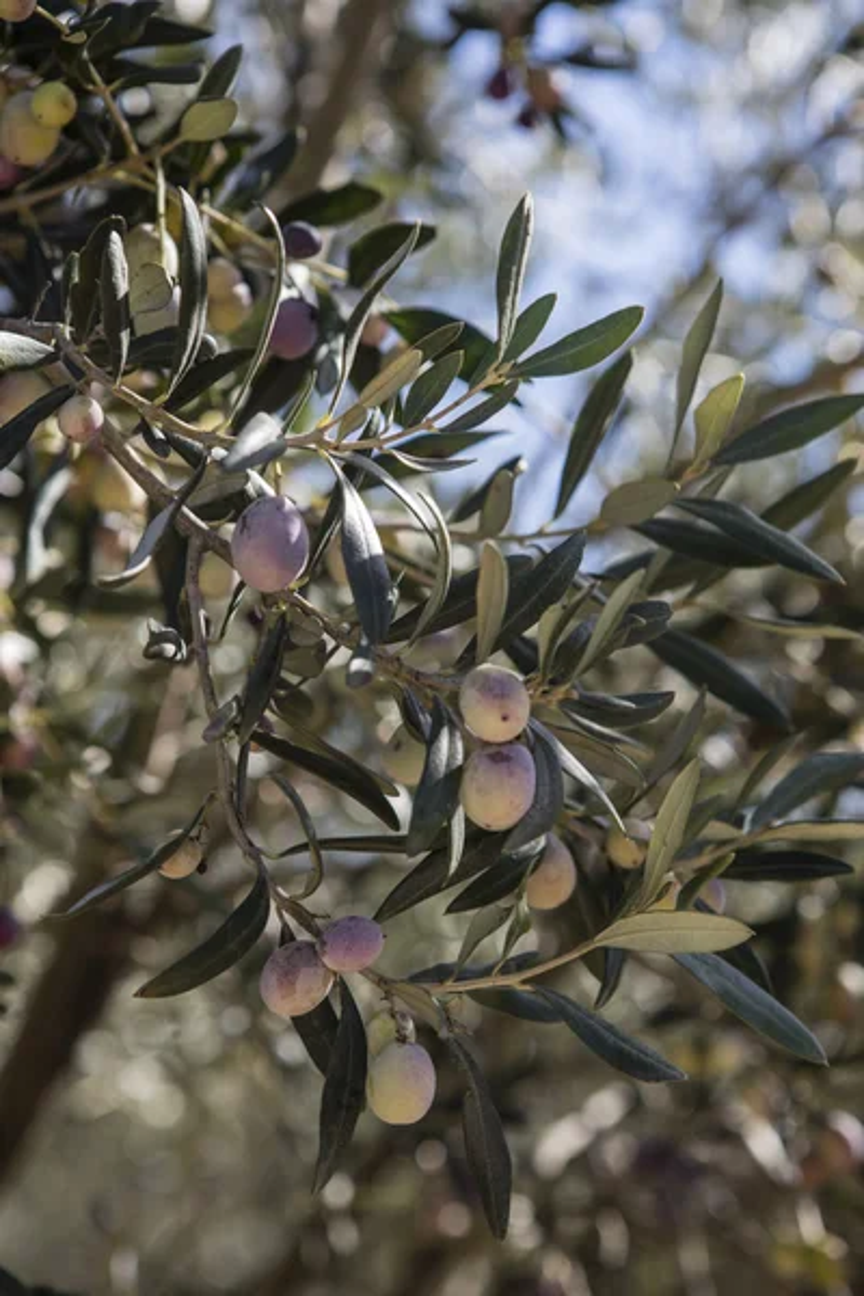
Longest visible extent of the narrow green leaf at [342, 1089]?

I'd say 50 mm.

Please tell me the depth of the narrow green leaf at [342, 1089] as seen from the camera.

Somewhere near 547 mm.

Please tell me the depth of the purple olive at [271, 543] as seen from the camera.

503 mm.

